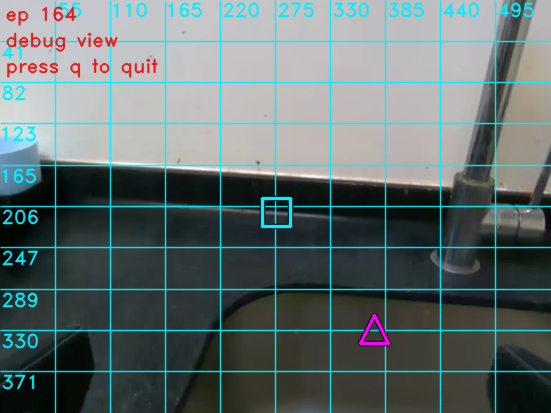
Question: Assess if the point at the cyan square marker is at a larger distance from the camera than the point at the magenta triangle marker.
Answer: yes

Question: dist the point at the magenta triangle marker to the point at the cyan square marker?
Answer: roughly 18.8 cm

